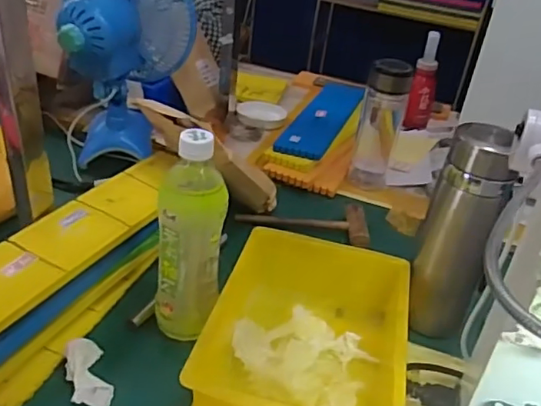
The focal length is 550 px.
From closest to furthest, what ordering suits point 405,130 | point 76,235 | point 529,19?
point 76,235
point 529,19
point 405,130

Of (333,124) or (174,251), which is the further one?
(333,124)

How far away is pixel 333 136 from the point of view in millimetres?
922

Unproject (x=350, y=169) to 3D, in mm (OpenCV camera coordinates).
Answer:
(130, -54, 897)

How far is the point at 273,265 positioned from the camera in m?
0.60

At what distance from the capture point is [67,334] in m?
0.54

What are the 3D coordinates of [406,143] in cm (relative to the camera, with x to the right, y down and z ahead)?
(25.9, -11.4, 105.7)

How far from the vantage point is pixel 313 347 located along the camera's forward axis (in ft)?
1.76

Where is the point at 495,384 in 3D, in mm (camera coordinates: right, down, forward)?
(171, 138, 421)

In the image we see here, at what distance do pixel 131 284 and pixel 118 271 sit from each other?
3.0cm

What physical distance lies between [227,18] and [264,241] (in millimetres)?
484

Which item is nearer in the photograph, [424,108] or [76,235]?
[76,235]

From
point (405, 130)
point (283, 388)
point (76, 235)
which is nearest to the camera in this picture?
point (283, 388)

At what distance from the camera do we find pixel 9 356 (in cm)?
47.6

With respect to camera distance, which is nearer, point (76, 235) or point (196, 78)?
point (76, 235)

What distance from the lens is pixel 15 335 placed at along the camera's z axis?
47.5 centimetres

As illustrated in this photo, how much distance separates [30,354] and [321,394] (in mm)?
267

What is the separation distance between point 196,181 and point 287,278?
173 millimetres

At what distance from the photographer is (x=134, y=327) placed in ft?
1.89

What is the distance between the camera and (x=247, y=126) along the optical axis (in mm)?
1003

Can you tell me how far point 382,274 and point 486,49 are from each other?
0.42 meters

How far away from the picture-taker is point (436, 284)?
59.3 centimetres

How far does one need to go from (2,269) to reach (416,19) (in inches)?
67.75
